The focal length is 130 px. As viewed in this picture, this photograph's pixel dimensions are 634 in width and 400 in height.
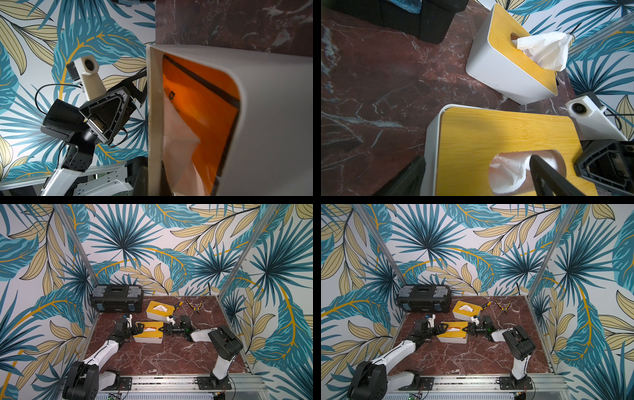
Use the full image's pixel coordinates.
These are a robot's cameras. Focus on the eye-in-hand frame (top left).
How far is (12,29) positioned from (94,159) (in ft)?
2.160

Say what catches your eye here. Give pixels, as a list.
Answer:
- box [280,126]
- orange pack [201,111]

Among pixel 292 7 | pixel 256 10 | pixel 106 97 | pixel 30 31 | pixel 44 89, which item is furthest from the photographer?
pixel 44 89

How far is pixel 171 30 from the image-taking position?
1.183 feet

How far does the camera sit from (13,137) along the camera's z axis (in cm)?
60.0

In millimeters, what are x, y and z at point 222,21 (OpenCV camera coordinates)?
(89, -95, 178)

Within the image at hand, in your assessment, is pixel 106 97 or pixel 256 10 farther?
pixel 106 97

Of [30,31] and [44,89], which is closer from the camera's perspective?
[30,31]

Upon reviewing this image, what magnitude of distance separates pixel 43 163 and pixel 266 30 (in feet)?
3.256

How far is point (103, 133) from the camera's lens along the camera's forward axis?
0.191m

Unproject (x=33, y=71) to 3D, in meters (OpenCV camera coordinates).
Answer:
(-0.524, -0.102, 0.535)

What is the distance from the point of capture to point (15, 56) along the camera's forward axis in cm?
50.5

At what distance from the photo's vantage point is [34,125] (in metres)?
0.606

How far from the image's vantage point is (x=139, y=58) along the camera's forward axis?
24.44 inches

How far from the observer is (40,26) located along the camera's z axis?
0.497 m

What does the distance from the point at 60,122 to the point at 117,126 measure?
140 millimetres

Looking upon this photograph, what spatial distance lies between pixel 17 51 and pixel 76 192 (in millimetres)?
554

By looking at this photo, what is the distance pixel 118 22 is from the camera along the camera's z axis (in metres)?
0.556
